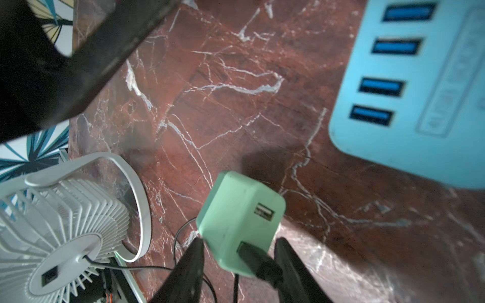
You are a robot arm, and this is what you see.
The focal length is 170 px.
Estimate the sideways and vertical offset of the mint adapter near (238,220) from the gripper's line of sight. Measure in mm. 1 left / 19 up
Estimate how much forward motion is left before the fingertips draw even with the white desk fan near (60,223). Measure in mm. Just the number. 42
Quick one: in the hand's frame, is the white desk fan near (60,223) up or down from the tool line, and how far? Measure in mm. 32 down
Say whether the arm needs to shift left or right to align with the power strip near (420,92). right
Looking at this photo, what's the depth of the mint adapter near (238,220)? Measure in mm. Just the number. 86
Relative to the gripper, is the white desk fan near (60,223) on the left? Yes.
